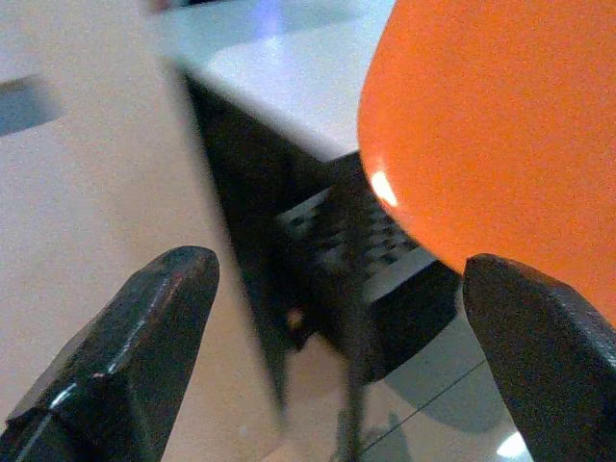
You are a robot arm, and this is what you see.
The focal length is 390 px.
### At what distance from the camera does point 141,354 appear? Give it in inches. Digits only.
2.5

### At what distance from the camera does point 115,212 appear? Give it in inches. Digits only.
14.0

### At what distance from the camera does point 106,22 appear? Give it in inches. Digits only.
10.6

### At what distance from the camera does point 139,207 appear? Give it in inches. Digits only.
14.2

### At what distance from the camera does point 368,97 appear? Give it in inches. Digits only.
8.4

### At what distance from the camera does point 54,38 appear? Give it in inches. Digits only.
10.2

